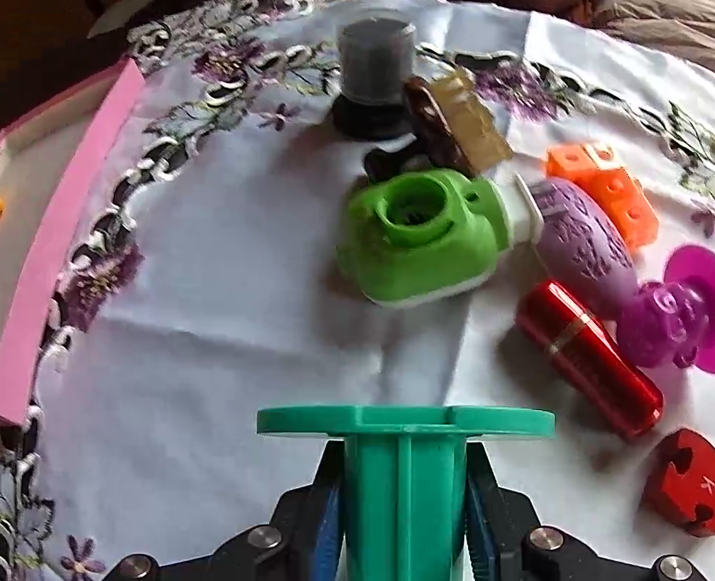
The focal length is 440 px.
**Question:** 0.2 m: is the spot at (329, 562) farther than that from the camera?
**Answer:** No.

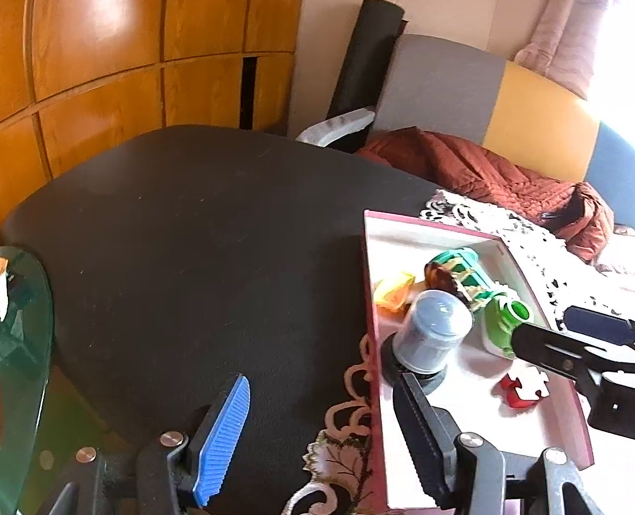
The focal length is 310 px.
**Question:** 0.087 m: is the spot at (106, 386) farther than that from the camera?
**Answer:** Yes.

